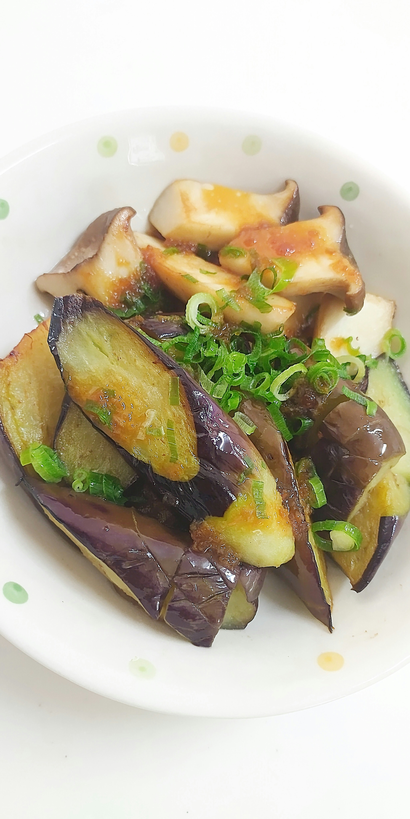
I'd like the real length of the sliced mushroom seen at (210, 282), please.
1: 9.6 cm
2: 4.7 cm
2: 4.7 cm

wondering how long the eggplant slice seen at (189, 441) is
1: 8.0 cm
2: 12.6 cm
1: 8.0 cm

